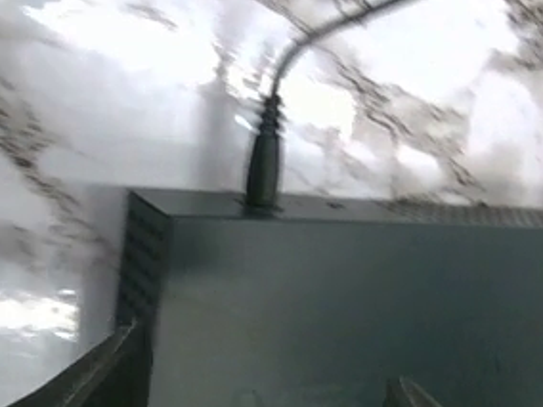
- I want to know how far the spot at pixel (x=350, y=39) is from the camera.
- 20.0 cm
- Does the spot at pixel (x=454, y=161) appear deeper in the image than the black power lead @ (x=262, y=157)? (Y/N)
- Y
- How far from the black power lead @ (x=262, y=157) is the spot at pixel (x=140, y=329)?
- 5.2 cm
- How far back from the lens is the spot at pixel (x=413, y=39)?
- 21.1 cm
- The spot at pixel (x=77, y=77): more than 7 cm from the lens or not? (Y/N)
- Y
